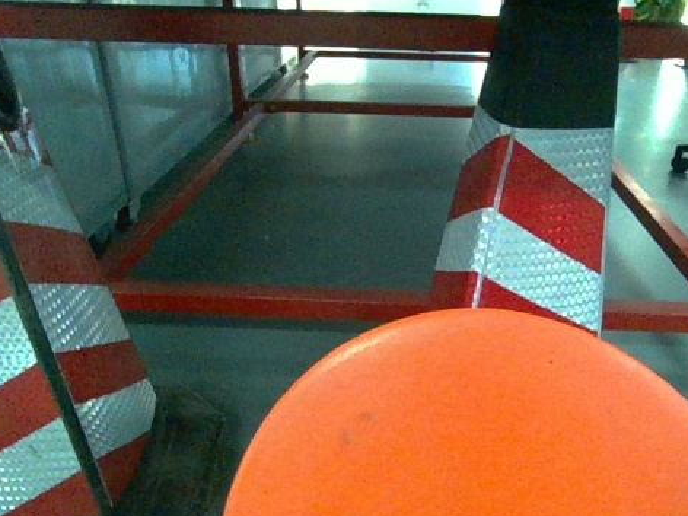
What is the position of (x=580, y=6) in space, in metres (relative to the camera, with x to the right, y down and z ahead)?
(0.196, -0.209, 0.491)

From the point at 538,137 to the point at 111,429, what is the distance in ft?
1.782

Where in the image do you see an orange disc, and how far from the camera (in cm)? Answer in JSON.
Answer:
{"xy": [507, 480], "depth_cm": 6.7}

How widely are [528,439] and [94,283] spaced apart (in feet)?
2.192

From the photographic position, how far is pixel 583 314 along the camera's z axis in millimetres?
577

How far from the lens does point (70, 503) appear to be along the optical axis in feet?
2.061

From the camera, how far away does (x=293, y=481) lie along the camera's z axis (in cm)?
7.3

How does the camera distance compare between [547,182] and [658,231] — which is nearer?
[547,182]

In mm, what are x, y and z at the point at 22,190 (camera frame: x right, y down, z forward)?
(-290, -60, 562)

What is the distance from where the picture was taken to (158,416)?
0.813 meters

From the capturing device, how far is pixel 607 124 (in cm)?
52.2

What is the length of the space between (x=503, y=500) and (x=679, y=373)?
1116 millimetres

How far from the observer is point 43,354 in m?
0.571

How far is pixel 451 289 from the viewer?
0.610 m

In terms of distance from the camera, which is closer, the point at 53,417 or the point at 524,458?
the point at 524,458

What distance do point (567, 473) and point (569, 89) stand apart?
1.640 ft

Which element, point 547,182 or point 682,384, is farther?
point 682,384

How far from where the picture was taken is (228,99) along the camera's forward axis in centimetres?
222.4
